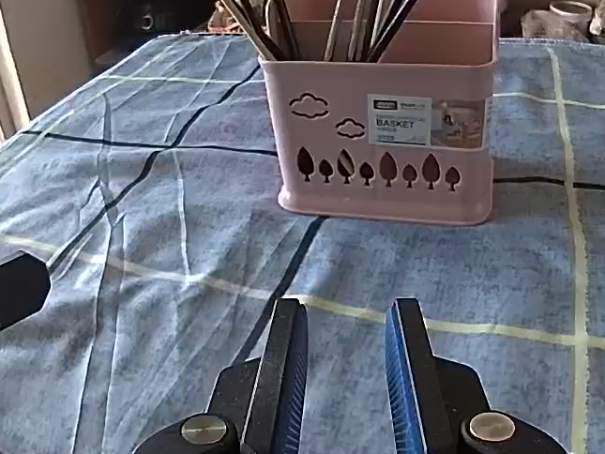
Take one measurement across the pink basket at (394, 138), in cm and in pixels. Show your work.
Physical size: about 13.8 cm
Edges: (267, 95), (489, 102)
Size in the image = sqrt((489 - 267)^2 + (102 - 95)^2) = 222 px
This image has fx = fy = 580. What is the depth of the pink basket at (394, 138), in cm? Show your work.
Depth = focal length * physical size / size in the image = 580 * 13.8 / 222 = 36.1 cm
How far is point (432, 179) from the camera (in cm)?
37.0
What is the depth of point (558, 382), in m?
0.251
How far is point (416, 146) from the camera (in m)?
0.358
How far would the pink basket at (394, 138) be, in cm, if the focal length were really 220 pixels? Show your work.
Depth = focal length * physical size / size in the image = 220 * 13.8 / 222 = 13.7 cm
